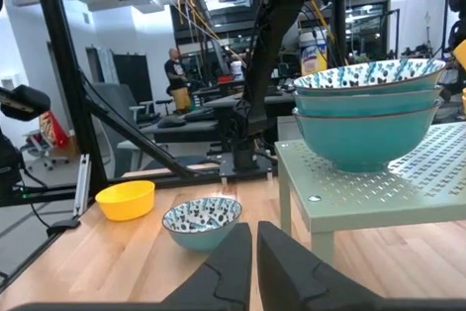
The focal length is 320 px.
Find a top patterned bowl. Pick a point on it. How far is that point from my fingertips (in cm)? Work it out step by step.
Where the fingertips would meet: pixel (255, 234), depth ≈ 10.9 cm
Top patterned bowl: pixel (379, 73), depth ≈ 29.9 cm
Ahead = object depth - fingertip depth = 29.9 - 10.9 = 19.0 cm
Right of the fingertips ≈ 13.5 cm
Down from the fingertips ≈ -11.8 cm
Distance = sqrt(ahead^2 + right^2 + down^2) = sqrt(19.0^2 + 13.5^2 + (-11.8)^2) = 26.1 cm
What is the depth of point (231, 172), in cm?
77.7
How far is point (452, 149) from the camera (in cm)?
31.2
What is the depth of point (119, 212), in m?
0.618
